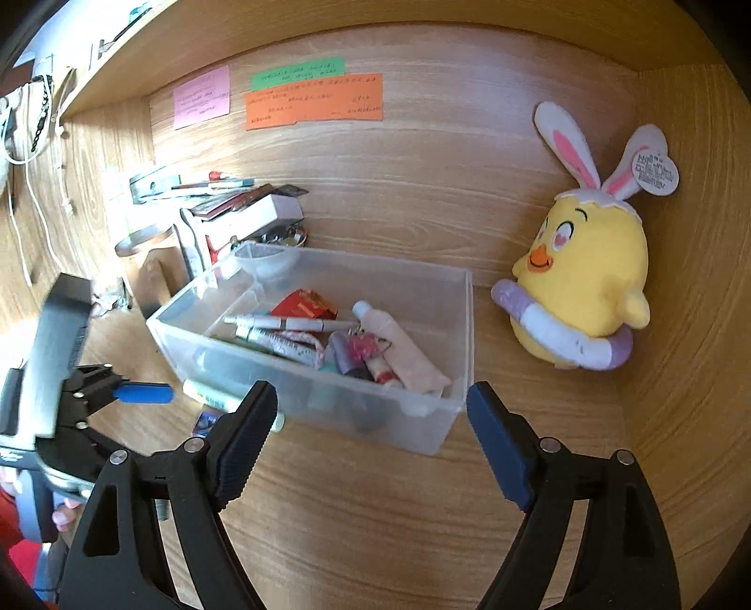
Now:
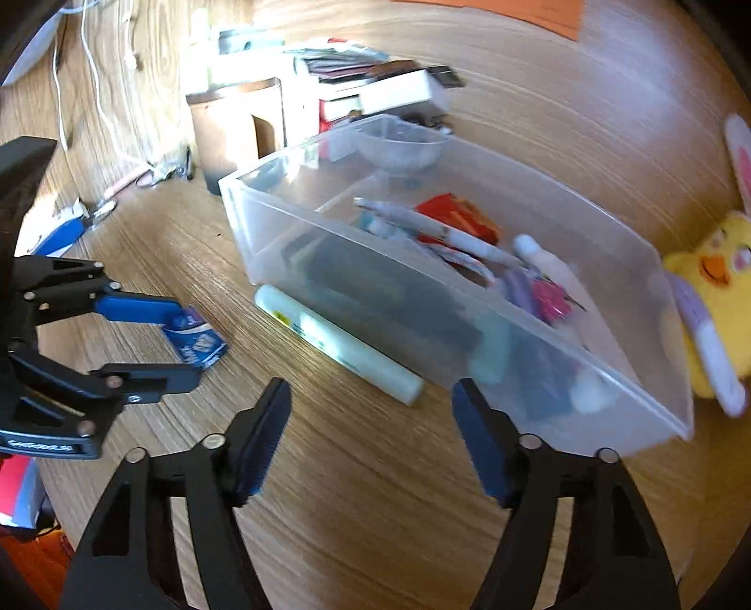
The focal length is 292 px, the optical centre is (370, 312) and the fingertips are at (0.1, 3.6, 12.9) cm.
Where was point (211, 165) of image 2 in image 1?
[142, 300]
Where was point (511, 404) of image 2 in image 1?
[344, 422]
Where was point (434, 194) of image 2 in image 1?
[289, 292]
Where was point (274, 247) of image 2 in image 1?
[185, 358]
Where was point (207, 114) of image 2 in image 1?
[131, 264]
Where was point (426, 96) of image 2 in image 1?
[275, 216]
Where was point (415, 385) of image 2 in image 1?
[280, 419]
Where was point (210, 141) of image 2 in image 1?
[138, 282]
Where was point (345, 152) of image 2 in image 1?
[233, 271]
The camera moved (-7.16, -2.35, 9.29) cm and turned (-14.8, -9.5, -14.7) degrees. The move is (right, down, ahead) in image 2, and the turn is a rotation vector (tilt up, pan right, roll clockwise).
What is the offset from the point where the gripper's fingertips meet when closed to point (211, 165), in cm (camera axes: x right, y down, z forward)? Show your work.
Same point in image 1: (142, 300)
Lens distortion: too large to triangulate
Depth ≈ 21.7 cm
Right of the camera ≈ -14.8 cm
Down from the camera ≈ -13.7 cm
From the fingertips = (right, down, depth) - fingertips = (-14.8, -13.7, 21.7) - (0.1, 3.6, 12.9) = (-14.9, -17.3, 8.8) cm
Between the fingers? no
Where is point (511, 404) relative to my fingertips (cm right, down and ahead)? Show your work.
Same point in image 1: (344, 422)
Lens distortion: too large to triangulate
Depth ≈ 12.7 cm
Right of the camera ≈ 7.0 cm
Down from the camera ≈ 4.6 cm
From the fingertips = (right, down, depth) - fingertips = (7.0, 4.6, 12.7) - (0.1, 3.6, 12.9) = (6.9, 1.0, -0.2) cm
Between the fingers? no
